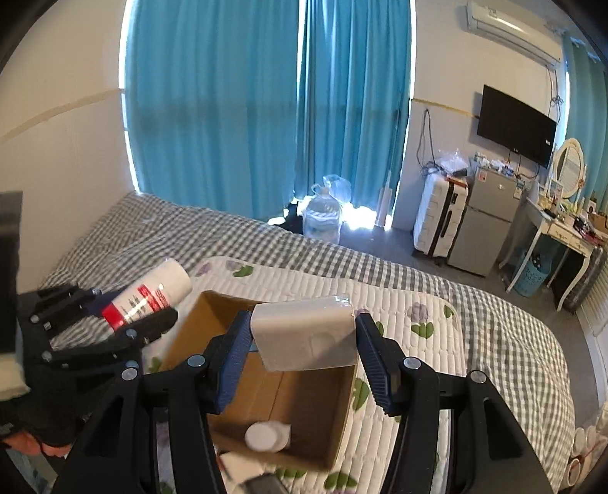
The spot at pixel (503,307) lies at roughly 0.377 m from the camera.
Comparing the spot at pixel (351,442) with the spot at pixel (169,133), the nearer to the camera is the spot at pixel (351,442).
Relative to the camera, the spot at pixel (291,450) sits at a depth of 0.218 m.
